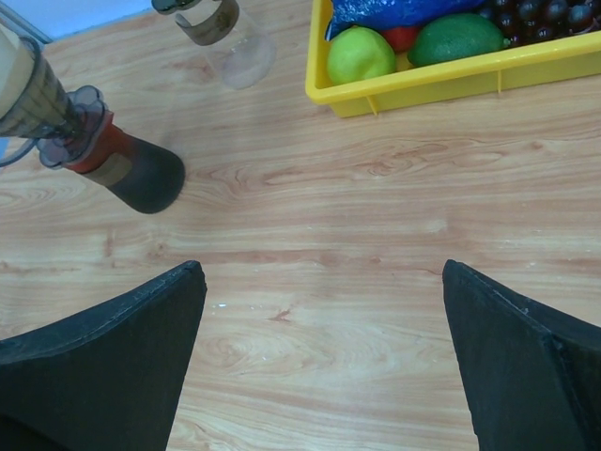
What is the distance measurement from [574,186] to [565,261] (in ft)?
0.224

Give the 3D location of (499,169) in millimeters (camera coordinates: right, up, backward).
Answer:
(187, 53, -367)

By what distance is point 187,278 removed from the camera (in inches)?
5.30

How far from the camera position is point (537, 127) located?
1.196 ft

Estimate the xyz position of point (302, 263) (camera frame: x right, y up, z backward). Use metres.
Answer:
(0.003, -0.040, -0.422)

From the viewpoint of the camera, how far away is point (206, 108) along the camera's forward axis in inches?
22.17

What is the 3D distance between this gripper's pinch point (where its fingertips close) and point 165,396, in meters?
0.061

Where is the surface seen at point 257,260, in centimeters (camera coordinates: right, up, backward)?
(-4.6, -3.9, -44.7)

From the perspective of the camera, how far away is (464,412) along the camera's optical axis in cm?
31.7

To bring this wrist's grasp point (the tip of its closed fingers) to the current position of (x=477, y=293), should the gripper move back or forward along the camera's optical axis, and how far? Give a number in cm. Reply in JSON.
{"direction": "back", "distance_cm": 3.8}

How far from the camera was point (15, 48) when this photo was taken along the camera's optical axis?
1.131 ft

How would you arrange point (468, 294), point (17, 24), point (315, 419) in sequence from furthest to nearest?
point (17, 24) > point (315, 419) > point (468, 294)

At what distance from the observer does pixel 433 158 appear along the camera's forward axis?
0.399 m

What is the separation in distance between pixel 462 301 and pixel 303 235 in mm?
313

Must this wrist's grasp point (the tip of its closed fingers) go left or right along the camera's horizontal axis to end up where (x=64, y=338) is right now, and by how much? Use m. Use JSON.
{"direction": "left", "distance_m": 0.049}

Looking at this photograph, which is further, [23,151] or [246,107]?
[246,107]

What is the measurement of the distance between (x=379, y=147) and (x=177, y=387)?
13.85 inches

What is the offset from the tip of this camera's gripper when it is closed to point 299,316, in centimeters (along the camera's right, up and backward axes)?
(-0.4, -7.3, -25.5)

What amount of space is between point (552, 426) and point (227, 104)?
534mm

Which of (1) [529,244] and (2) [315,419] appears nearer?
(1) [529,244]

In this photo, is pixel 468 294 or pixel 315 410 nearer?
pixel 468 294

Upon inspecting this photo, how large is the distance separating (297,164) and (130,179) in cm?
19.6

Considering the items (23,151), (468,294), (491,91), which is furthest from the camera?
(23,151)

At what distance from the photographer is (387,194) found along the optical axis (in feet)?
1.338

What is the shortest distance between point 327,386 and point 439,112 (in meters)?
0.296

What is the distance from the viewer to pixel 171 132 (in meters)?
0.576

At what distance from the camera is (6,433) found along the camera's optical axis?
64 mm
